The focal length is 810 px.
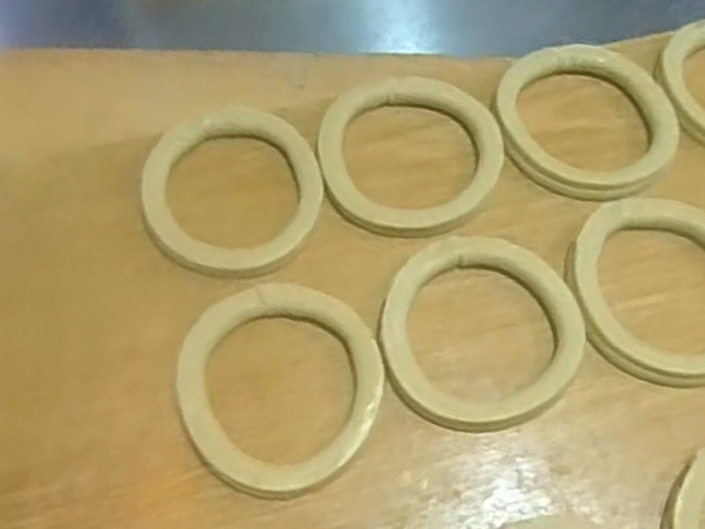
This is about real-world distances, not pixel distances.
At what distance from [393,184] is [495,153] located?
86 millimetres

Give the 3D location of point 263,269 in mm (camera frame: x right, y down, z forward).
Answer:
(-66, 3, 603)

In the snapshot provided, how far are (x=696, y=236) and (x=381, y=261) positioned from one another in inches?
9.43

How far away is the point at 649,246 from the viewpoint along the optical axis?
60.0cm

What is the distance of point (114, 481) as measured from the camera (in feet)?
1.713

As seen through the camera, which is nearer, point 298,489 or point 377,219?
point 298,489

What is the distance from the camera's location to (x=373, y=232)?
61.4 cm

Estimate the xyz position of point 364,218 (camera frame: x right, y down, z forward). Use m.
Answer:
(0.009, -0.035, 0.616)

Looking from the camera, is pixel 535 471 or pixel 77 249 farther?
pixel 77 249

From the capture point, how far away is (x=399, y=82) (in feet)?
2.192

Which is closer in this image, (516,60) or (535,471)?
(535,471)

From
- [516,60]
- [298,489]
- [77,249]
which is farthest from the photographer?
[516,60]

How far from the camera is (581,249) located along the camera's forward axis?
0.593m

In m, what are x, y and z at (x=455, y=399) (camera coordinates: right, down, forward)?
(0.070, 0.092, 0.545)

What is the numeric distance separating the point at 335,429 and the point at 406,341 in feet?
0.256

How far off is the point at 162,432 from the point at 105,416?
0.134 ft

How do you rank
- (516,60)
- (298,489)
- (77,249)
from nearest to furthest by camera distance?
(298,489) < (77,249) < (516,60)

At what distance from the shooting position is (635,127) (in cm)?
66.5

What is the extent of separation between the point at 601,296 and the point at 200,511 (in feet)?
1.031

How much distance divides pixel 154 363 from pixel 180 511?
4.08 inches

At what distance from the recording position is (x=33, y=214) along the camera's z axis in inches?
24.21

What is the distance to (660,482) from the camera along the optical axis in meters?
0.529

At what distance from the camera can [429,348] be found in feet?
1.841
